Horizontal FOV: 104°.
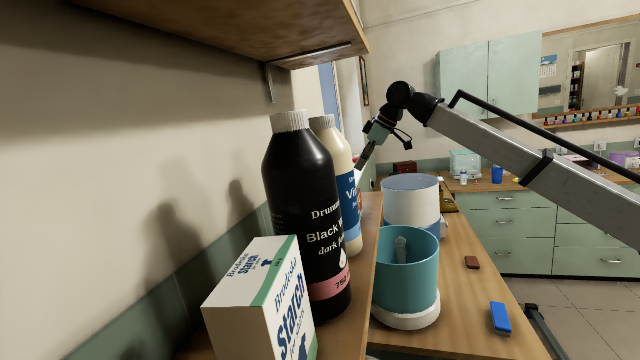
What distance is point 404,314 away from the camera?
855mm

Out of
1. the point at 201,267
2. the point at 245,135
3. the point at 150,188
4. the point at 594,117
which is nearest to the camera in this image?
the point at 150,188

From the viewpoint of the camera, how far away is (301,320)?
0.689ft

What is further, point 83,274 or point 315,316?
point 315,316

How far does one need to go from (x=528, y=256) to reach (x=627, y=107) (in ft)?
4.719

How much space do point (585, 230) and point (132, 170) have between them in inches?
109.57

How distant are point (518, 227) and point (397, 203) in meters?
1.431

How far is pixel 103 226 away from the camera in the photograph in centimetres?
22.0

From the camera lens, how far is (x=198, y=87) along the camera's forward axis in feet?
1.112

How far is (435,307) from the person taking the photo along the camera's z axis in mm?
873

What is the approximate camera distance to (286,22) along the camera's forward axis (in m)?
0.319

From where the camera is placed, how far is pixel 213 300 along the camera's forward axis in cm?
15.3

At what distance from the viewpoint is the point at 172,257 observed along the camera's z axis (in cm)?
28.3

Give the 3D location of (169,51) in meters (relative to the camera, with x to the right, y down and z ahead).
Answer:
(-0.178, -0.152, 0.299)

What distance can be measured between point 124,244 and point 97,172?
0.069 meters

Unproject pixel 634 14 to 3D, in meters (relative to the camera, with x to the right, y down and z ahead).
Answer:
(2.387, -1.256, 1.916)

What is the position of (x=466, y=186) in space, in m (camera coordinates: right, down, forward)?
(1.215, 0.054, 2.094)

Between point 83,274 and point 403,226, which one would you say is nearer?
point 83,274

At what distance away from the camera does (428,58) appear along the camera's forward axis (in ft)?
7.786

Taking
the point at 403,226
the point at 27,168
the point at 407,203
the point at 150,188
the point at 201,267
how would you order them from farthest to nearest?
the point at 407,203 > the point at 403,226 > the point at 201,267 > the point at 150,188 > the point at 27,168

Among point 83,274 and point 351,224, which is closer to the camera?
point 83,274

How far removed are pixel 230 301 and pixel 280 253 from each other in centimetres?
5.3

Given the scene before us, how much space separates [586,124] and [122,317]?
10.621 ft
